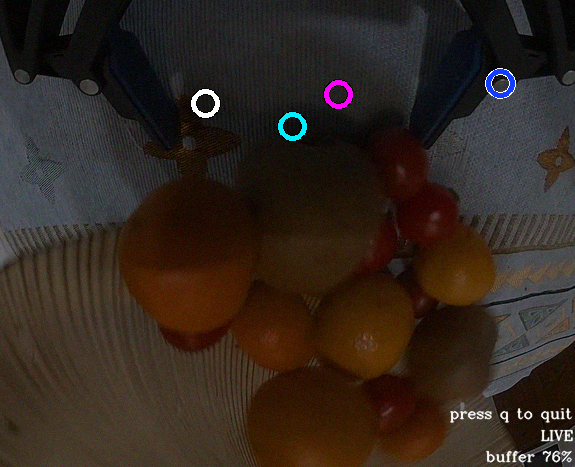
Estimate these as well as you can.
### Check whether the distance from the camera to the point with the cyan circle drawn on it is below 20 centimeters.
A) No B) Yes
B

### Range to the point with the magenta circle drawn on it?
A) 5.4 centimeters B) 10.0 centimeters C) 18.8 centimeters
B

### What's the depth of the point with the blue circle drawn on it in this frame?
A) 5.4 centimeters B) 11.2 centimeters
A

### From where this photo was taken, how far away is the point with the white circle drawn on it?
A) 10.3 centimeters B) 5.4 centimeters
A

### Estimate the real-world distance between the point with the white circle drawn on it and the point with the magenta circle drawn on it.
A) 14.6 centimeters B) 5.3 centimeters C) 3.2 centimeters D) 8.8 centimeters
B

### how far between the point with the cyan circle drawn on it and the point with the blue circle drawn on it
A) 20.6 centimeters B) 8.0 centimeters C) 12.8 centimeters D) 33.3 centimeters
B

